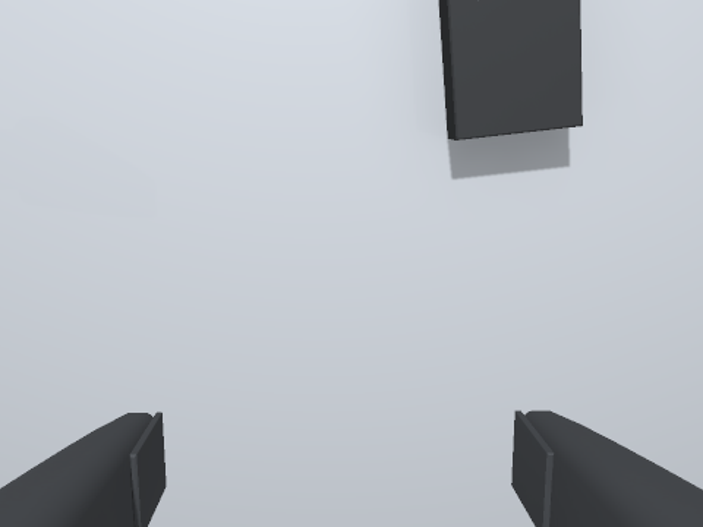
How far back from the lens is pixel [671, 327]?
328 millimetres

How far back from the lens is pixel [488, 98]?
277 millimetres

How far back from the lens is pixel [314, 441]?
338 millimetres

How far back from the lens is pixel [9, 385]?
327 millimetres

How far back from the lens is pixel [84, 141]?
299 millimetres

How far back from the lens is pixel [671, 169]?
309 millimetres

